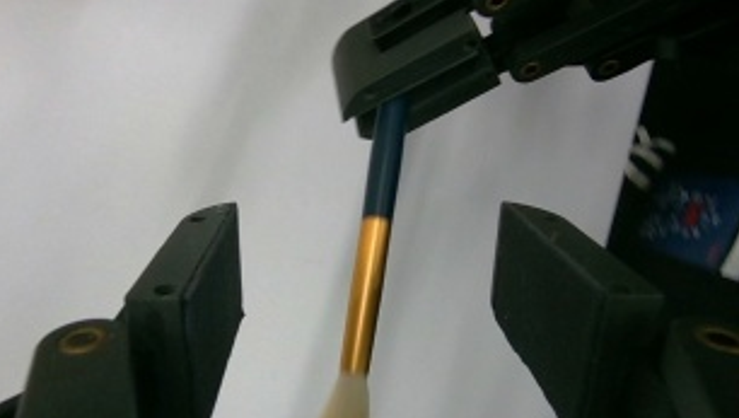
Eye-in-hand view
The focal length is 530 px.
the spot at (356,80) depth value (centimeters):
14
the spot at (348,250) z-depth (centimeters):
22
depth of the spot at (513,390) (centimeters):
22
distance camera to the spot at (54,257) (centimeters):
20
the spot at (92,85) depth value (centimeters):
22
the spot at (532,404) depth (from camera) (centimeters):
22
